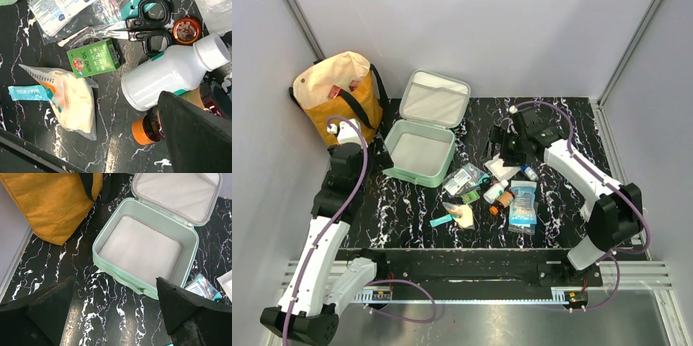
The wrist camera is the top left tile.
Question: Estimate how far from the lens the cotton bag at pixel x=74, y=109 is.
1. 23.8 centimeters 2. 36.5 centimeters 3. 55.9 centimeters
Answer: 2

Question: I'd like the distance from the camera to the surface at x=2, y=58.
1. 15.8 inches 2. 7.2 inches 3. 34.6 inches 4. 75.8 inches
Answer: 1

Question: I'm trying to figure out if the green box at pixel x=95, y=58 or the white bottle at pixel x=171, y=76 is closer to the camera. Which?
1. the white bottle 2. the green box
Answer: 1

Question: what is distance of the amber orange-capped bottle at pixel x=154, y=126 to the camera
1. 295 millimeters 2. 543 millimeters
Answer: 1

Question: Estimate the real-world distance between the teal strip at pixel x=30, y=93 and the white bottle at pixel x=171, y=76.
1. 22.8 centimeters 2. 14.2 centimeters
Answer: 1

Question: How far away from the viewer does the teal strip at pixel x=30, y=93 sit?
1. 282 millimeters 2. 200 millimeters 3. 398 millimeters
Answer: 3

